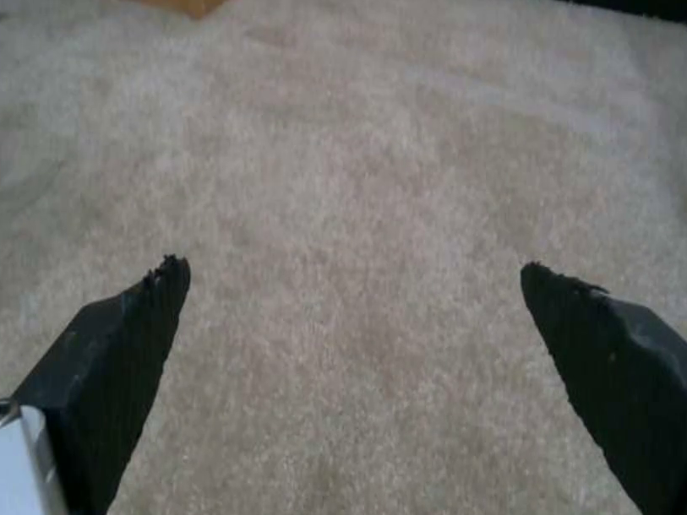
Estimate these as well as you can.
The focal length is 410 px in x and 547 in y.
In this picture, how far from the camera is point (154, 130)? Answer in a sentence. Seen from the camera, point (154, 130) lies at a depth of 0.475 m.
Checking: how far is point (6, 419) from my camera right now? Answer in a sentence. The distance from the camera to point (6, 419) is 0.063 m.
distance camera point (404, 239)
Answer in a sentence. The photo places point (404, 239) at a depth of 0.394 m.
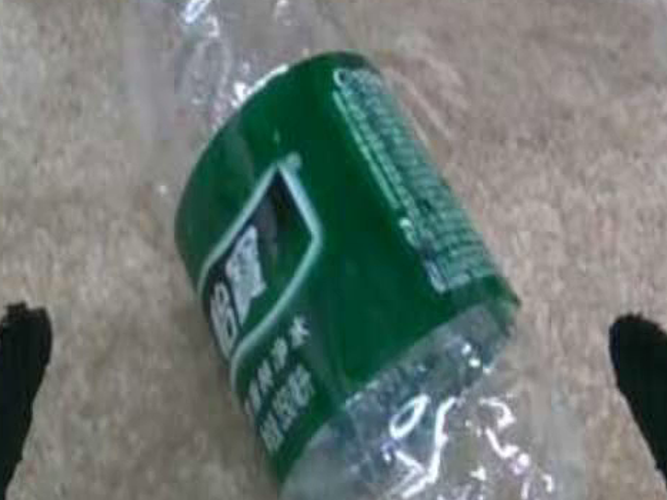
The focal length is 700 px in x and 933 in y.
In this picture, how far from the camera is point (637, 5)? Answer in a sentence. Seen from the camera, point (637, 5) lies at a depth of 0.322 m.
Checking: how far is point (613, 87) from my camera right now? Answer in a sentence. The distance from the camera to point (613, 87) is 0.289 m.
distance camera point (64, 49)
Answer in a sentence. The photo places point (64, 49) at a depth of 0.212 m.
